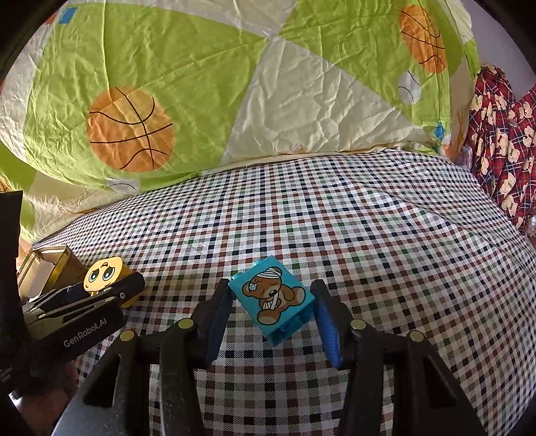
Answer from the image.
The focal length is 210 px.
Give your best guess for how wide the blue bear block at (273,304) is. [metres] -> Around 0.031 metres across.
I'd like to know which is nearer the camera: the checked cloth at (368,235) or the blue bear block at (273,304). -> The blue bear block is nearer the lens.
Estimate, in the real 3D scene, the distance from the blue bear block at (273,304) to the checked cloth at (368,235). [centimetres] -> That's roughly 13.8 centimetres.
